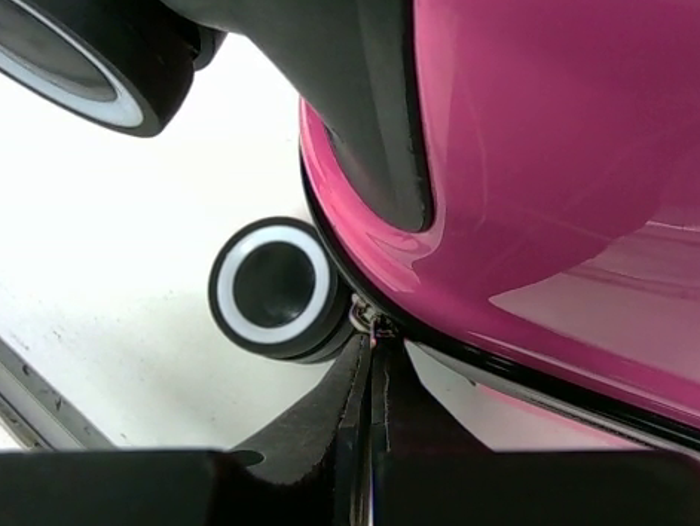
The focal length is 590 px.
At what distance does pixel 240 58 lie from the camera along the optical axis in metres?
0.340

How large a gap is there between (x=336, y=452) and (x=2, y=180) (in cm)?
33.6

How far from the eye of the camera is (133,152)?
1.083 feet

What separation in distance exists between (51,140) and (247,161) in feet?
0.403

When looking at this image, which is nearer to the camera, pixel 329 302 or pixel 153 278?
pixel 329 302

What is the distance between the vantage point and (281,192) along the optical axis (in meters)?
0.299

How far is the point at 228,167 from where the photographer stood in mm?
312

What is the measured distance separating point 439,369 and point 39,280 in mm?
210

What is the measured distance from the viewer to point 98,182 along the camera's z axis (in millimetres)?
327

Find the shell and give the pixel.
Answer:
[633,131]

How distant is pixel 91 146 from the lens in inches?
13.33

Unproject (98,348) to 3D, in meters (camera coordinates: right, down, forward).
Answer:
(-0.119, 0.041, 0.288)

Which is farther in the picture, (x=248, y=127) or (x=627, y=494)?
(x=248, y=127)

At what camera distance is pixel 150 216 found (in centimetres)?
31.1

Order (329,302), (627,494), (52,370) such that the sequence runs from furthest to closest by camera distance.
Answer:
(52,370) → (329,302) → (627,494)

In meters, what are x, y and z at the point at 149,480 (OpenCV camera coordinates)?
(-0.011, 0.012, 0.034)

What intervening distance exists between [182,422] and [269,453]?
20.5 centimetres

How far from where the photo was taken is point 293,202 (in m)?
0.295
